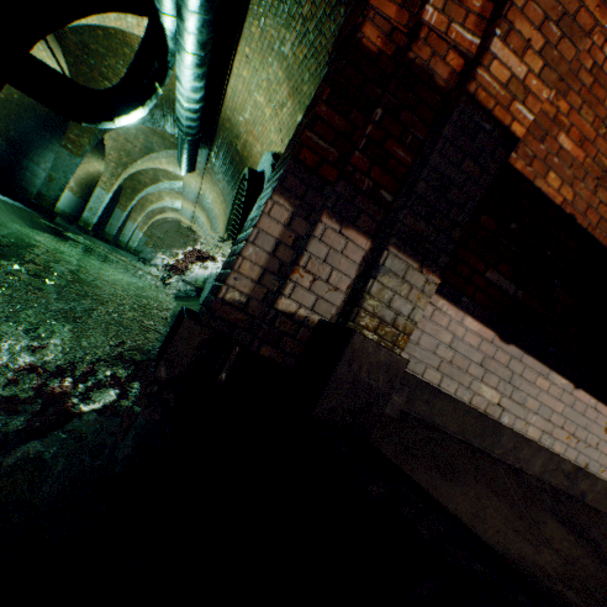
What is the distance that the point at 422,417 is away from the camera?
2.58m

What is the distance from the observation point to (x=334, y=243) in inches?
91.0

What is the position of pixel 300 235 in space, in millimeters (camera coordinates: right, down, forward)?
(-16, -407, 2408)

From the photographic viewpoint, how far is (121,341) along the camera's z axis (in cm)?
285

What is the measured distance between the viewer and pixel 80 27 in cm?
950

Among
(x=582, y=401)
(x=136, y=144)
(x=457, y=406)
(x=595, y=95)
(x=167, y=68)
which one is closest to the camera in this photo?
(x=457, y=406)

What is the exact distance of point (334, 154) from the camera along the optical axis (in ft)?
8.00

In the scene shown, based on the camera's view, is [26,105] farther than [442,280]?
Yes

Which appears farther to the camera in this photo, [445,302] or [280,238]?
[445,302]

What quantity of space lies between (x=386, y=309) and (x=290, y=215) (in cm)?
80

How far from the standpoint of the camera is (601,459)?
10.7 ft

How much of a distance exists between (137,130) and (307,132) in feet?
47.8

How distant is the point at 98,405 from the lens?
1533mm

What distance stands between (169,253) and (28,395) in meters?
36.1

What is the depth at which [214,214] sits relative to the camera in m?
20.4

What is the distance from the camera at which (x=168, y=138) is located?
14399 millimetres

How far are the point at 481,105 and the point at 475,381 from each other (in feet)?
5.88

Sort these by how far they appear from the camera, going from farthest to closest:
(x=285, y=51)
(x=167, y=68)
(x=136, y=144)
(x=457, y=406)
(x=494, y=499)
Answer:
(x=136, y=144) → (x=167, y=68) → (x=285, y=51) → (x=457, y=406) → (x=494, y=499)

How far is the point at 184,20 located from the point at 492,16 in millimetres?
4776

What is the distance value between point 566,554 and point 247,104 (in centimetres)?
911

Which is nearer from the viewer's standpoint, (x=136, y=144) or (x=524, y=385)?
(x=524, y=385)

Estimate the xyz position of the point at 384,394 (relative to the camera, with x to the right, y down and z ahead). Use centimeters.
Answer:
(40, 45, 191)

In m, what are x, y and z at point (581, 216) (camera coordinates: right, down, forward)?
(2.09, -0.64, 2.99)
